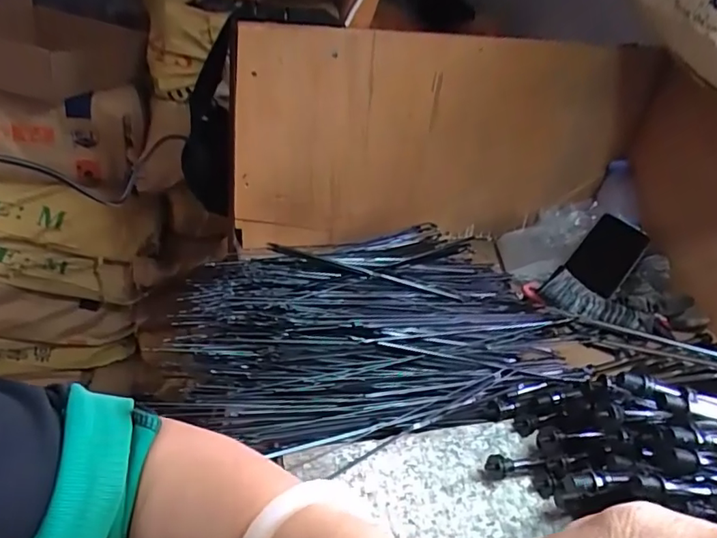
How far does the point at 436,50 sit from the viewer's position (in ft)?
2.074

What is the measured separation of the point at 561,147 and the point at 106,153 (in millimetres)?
825

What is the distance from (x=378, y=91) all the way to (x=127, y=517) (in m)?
0.529

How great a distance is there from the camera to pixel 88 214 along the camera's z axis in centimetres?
110.9

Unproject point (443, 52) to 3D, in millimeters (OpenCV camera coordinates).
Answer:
(100, -255, 637)

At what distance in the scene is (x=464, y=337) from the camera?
0.558 meters

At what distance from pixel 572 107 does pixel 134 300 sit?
99.2 cm

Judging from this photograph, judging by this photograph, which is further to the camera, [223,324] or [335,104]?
[335,104]

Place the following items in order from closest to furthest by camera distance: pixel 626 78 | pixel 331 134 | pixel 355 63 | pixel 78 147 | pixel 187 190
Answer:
pixel 355 63, pixel 331 134, pixel 626 78, pixel 78 147, pixel 187 190

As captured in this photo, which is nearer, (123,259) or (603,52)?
(603,52)

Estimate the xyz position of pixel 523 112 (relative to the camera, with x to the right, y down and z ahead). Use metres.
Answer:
(0.228, -0.217, 0.751)

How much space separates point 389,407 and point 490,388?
102 mm

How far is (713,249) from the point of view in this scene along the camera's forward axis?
70.2 cm

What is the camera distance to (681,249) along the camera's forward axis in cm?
74.9

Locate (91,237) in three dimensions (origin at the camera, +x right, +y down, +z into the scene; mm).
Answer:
(-581, -67, 1133)

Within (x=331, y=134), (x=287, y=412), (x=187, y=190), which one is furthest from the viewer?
(x=187, y=190)

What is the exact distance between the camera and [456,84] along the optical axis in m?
0.681

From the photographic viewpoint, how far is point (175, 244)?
1.242 meters

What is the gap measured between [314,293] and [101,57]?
914 millimetres

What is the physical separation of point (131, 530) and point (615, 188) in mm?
820

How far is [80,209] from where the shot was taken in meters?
1.099

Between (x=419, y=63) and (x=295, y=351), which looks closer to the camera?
(x=295, y=351)

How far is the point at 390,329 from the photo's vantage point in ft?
1.761
